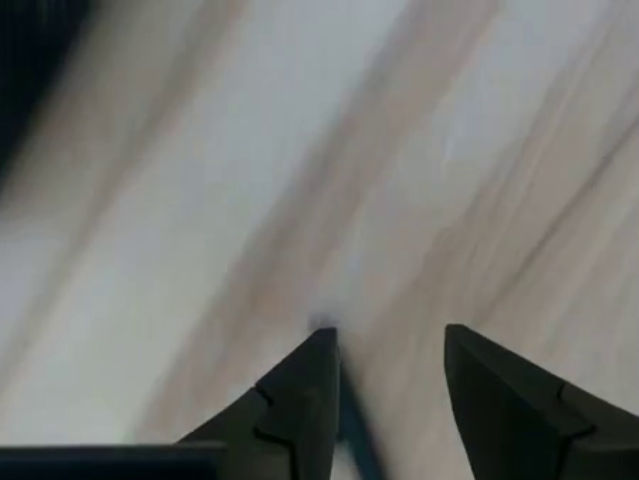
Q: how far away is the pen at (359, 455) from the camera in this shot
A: 14.8 cm.
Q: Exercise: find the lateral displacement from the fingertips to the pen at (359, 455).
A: 0.5 cm to the left.
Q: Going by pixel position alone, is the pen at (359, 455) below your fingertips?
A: Yes.
